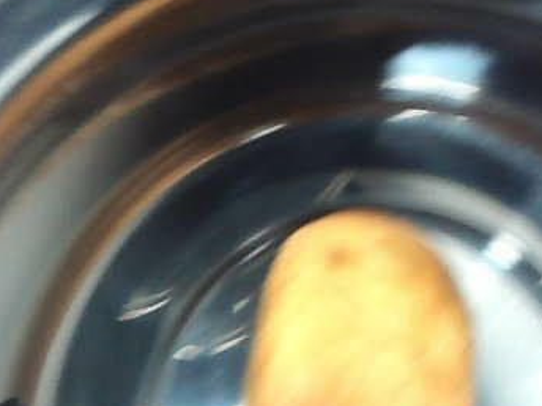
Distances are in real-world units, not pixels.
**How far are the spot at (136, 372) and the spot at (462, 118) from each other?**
Somewhere around 112 mm.

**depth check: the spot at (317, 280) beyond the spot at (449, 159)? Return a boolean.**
False

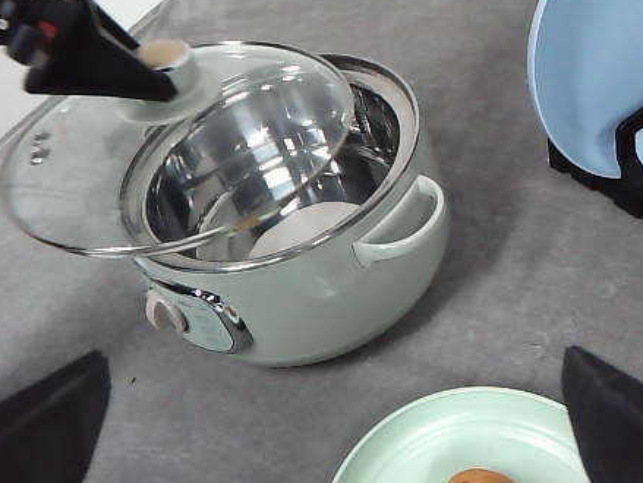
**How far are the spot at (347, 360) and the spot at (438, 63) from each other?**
Somewhere around 382 mm.

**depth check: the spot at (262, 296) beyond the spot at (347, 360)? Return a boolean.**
False

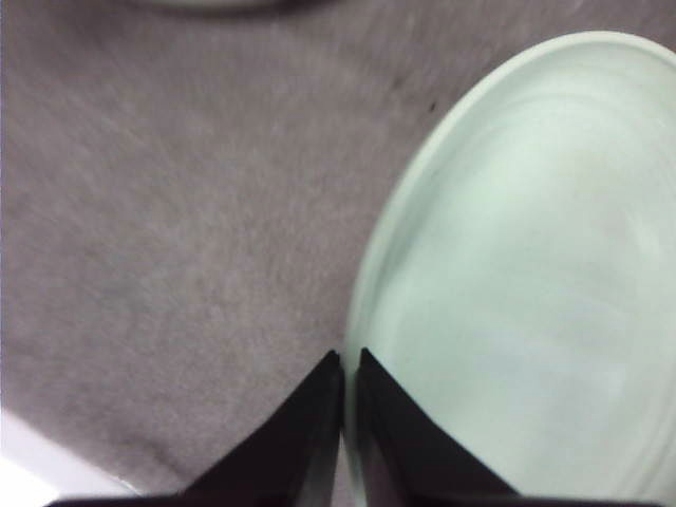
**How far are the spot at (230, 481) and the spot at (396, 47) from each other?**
Somewhere around 259 mm.

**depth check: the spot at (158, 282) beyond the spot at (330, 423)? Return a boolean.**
True

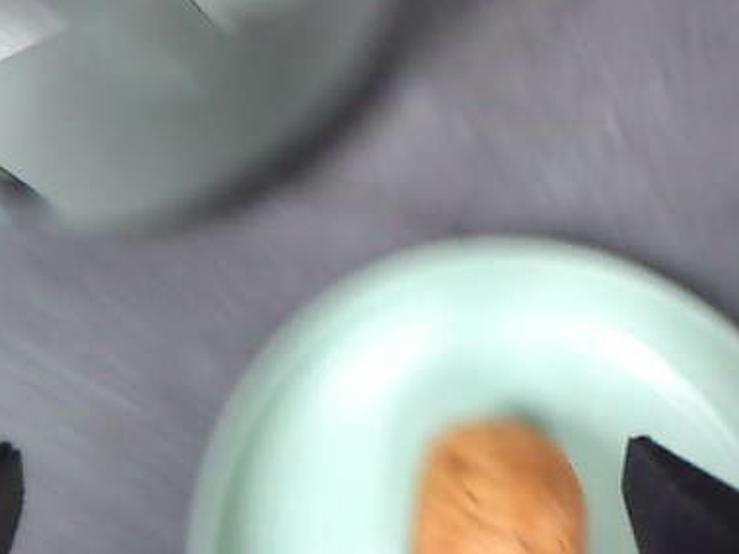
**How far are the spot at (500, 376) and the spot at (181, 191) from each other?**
Somewhere around 132 mm.

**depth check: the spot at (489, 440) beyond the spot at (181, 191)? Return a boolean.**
False

